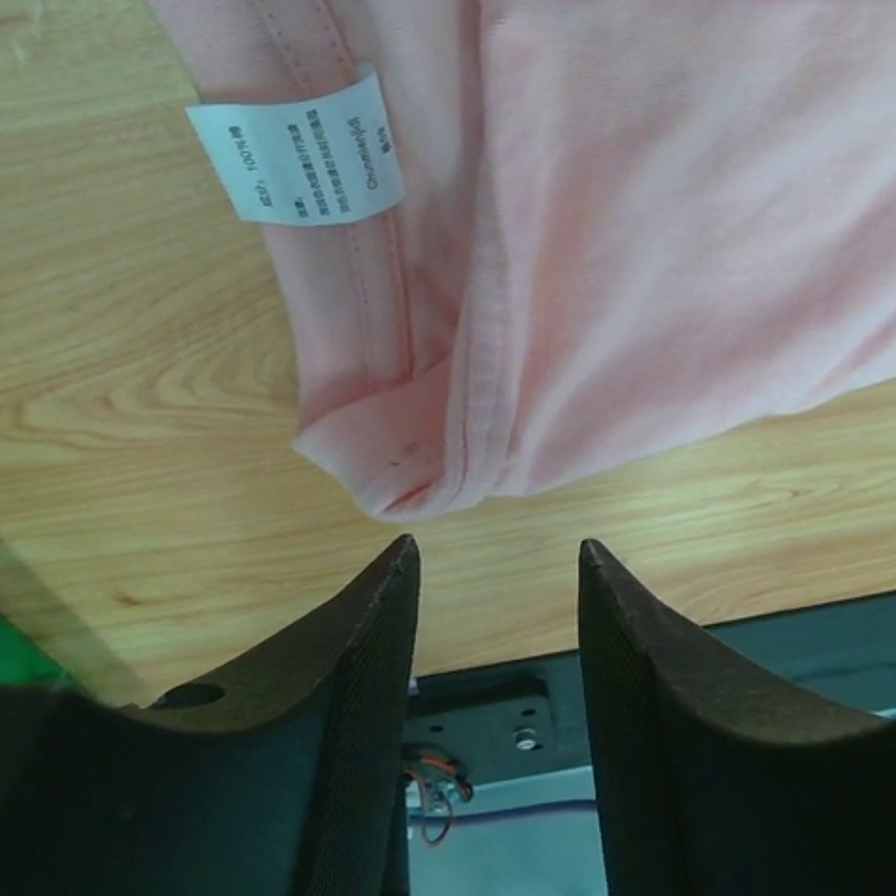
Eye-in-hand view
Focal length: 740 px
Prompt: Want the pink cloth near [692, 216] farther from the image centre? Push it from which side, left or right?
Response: Left.

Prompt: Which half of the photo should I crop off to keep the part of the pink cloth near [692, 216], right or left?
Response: Left.

